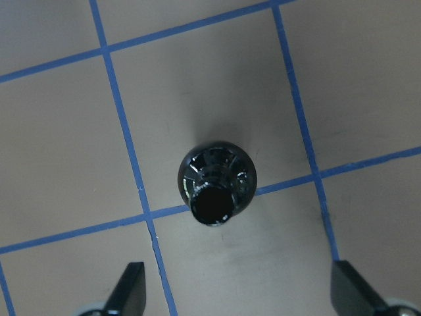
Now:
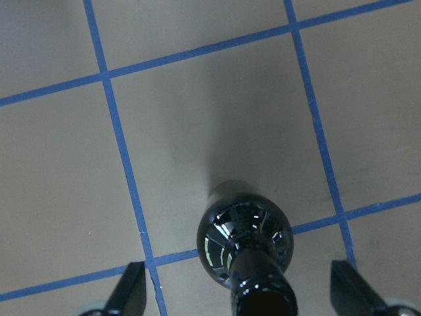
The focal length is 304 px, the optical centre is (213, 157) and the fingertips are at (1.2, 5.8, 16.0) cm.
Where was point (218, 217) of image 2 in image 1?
[194, 159]
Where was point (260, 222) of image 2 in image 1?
[229, 163]
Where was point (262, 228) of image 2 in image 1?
[230, 167]
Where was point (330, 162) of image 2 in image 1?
[306, 126]
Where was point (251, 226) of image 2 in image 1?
[220, 165]
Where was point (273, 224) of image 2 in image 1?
[240, 166]
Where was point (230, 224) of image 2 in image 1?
[203, 163]
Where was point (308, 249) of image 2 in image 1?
[287, 204]
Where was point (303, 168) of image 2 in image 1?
[282, 131]
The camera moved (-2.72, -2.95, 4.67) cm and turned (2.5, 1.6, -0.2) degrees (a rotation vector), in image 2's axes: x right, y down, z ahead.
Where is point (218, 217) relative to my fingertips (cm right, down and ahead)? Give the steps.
Same point in image 1: (194, 159)
Lens distortion: small
Without the rotation = (194, 159) rotated by (-2.5, -1.6, 0.2) degrees = (185, 172)
Parallax in y = 172 - 217 = -45 px
Pixels from centre = 172 - 157 = 15 px
Depth = (focal length * move down - pixels from centre * move ahead) / parallax = (304 * (-2.95) - 15 * 4.67) / (-45) = (-896.8 - 70.05) / (-45) = -966.85 / (-45) = 21.5 cm
Right of the camera = (x - centre x) * depth / focal length = (218 - 213) * 21.5 / 304 = 0.4 cm
Down from the camera = (y - centre y) * depth / focal length = (217 - 157) * 21.5 / 304 = 4.2 cm
From the fingertips = (right, down, depth) - fingertips = (0.4, 4.2, 21.5) - (1.2, 5.8, 16.0) = (-0.8, -1.6, 5.5) cm
Would closing now pinch that exact spot? no
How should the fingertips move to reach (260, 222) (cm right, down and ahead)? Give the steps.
Same point in image 1: (229, 163)
Lens distortion: small
Without the rotation = (229, 163) rotated by (-2.5, -1.6, 0.2) degrees = (220, 176)
Parallax in y = 176 - 222 = -46 px
Pixels from centre = 176 - 157 = 19 px
Depth = (focal length * move down - pixels from centre * move ahead) / parallax = (304 * (-2.95) - 19 * 4.67) / (-46) = (-896.8 - 88.73) / (-46) = -985.53 / (-46) = 21.4 cm
Right of the camera = (x - centre x) * depth / focal length = (260 - 213) * 21.4 / 304 = 3.3 cm
Down from the camera = (y - centre y) * depth / focal length = (222 - 157) * 21.4 / 304 = 4.6 cm
From the fingertips = (right, down, depth) - fingertips = (3.3, 4.6, 21.4) - (1.2, 5.8, 16.0) = (2.1, -1.2, 5.4) cm
Would closing now pinch that exact spot? no
